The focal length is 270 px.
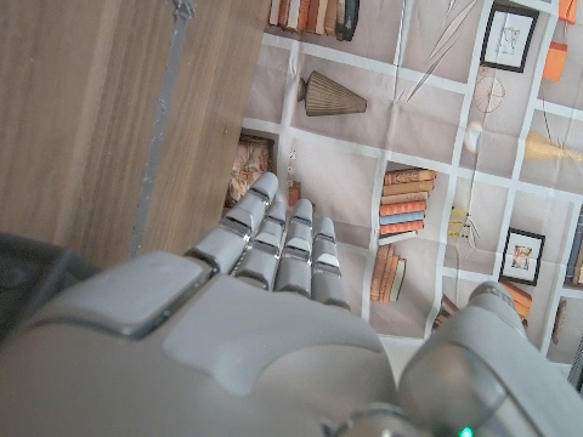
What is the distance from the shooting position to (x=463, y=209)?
525mm

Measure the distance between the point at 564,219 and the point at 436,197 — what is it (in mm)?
303

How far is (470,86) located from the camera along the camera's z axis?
503 mm

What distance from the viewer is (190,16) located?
0.869ft

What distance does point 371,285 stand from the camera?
55.5 cm

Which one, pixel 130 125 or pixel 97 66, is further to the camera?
pixel 130 125

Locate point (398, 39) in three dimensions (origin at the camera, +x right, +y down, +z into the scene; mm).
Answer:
(209, -318, 504)

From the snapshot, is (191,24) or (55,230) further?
(191,24)

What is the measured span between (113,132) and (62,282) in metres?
0.124

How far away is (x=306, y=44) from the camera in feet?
1.695

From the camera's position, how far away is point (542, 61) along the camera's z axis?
48.8 cm

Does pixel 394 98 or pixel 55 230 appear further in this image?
pixel 394 98

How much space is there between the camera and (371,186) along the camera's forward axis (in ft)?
1.748

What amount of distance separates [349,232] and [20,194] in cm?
45.2

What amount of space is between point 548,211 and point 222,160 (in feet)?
2.223

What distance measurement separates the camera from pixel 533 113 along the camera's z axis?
49.9 centimetres

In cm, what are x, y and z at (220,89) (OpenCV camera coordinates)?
(-9.2, -16.1, 38.9)
